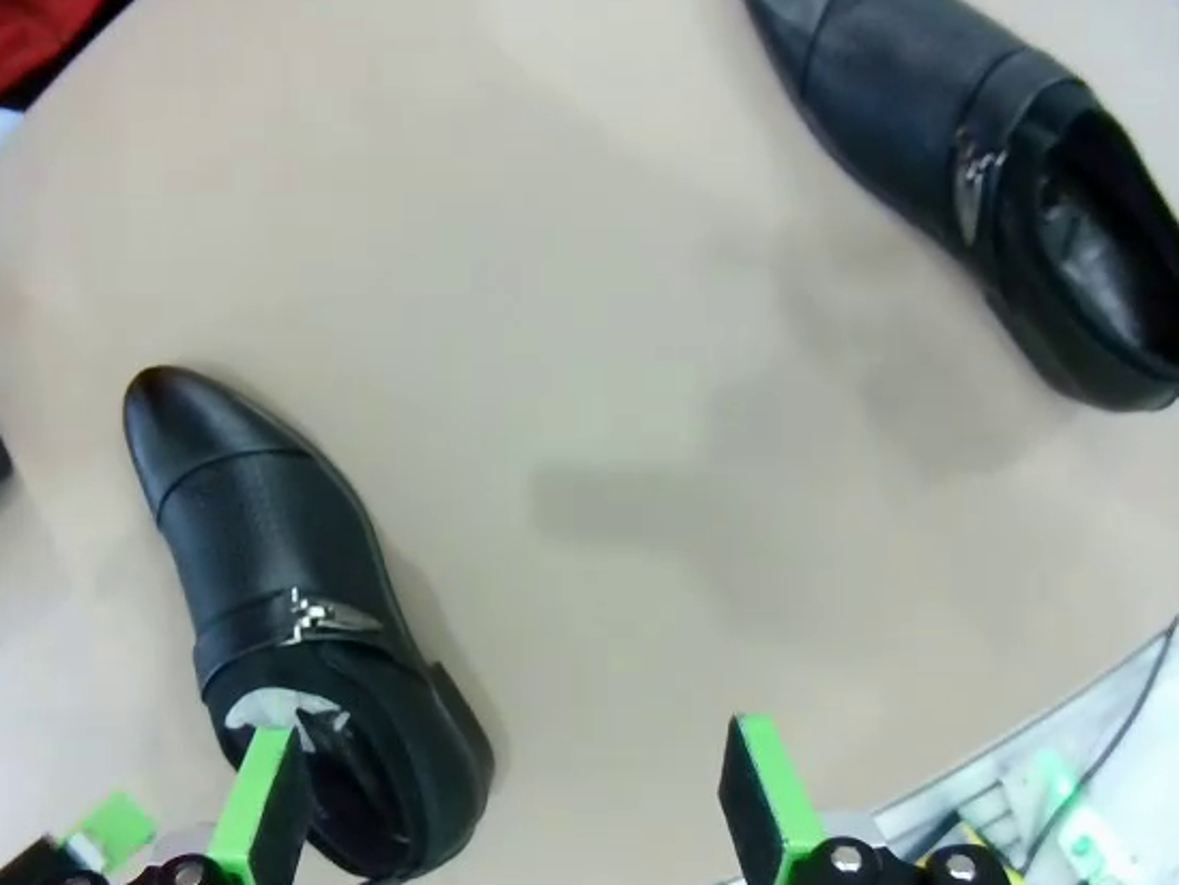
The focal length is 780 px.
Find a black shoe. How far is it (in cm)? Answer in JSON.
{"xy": [306, 645], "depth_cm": 30.2}
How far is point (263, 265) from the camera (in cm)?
36.5
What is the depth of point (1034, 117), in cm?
19.6
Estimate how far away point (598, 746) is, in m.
0.368
